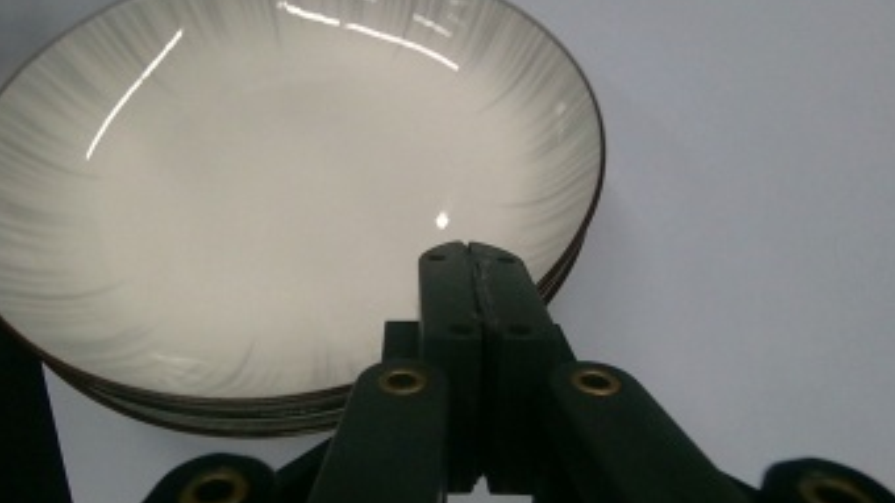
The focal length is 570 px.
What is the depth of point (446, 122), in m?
0.218
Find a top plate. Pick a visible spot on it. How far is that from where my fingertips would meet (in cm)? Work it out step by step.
Where the fingertips would meet: pixel (465, 312), depth ~ 11.2 cm
Top plate: pixel (296, 122), depth ~ 22.4 cm
Forward = object depth - fingertip depth = 22.4 - 11.2 = 11.2 cm
Right of the fingertips ~ -5.7 cm
Down from the fingertips ~ -6.8 cm
Distance = sqrt(forward**2 + right**2 + down**2) = sqrt(11.2**2 + (-5.7)**2 + (-6.8)**2) = 14.3 cm
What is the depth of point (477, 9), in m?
0.212
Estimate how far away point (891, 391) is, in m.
0.168
